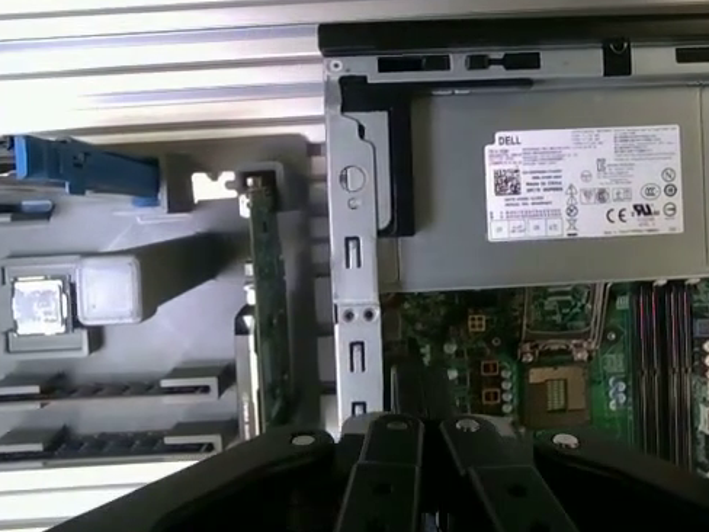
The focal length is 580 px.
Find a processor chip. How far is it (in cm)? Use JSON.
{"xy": [38, 305], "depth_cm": 35.8}
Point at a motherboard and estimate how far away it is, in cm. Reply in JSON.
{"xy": [452, 346], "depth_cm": 36.2}
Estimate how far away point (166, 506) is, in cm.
8.5
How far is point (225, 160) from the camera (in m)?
0.371
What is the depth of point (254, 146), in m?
0.373
